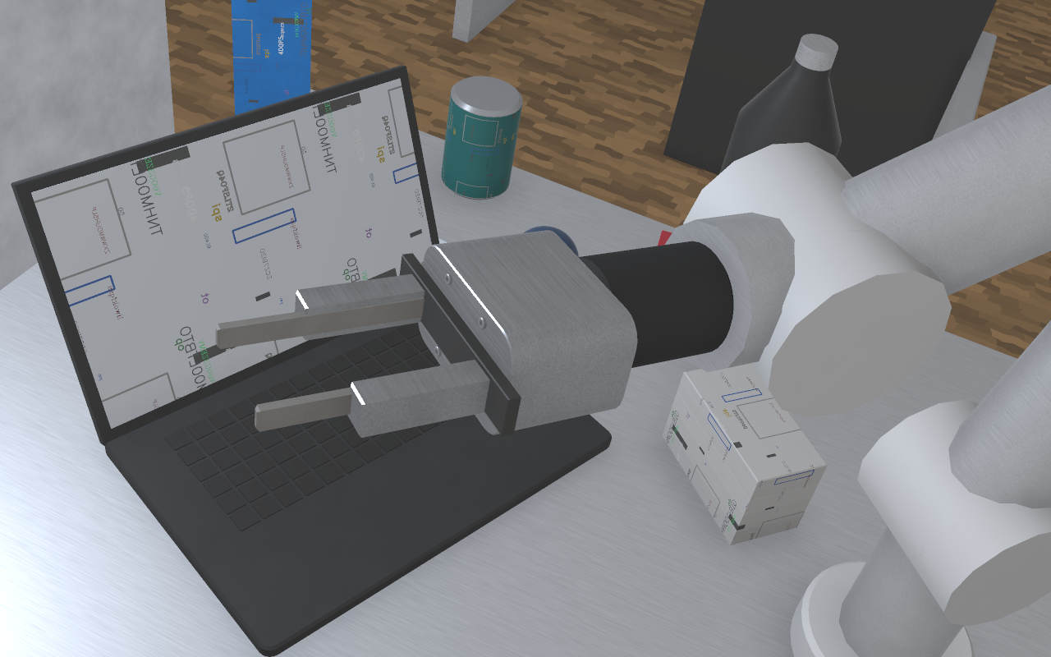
* **the can located at (480,137) depth from viewpoint:** 113.8 cm
* **depth offset the spot at (286,63) relative to the spot at (204,439):** 23.4 cm
* **camera depth of the box located at (742,452):** 86.9 cm
* **the laptop located at (192,402) camera depth:** 91.2 cm
* **distance from camera to the spot at (438,412):** 45.4 cm
* **lens-to-spot at (442,328) distance:** 49.4 cm
